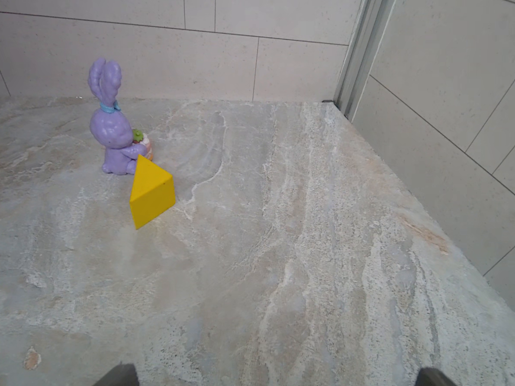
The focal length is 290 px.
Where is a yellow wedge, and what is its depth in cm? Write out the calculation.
Location: (150, 194)
Edge pixels: (131, 190), (175, 198)
Apparent size = √((175 - 131)² + (198 - 190)²) = 45 px
Real size ≈ 3.7 cm
Depth = focal length · real size / apparent size = 290 · 3.7 / 45 = 23.8 cm
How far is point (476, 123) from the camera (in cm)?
30.1
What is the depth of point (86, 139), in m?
0.305
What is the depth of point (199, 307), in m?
0.201
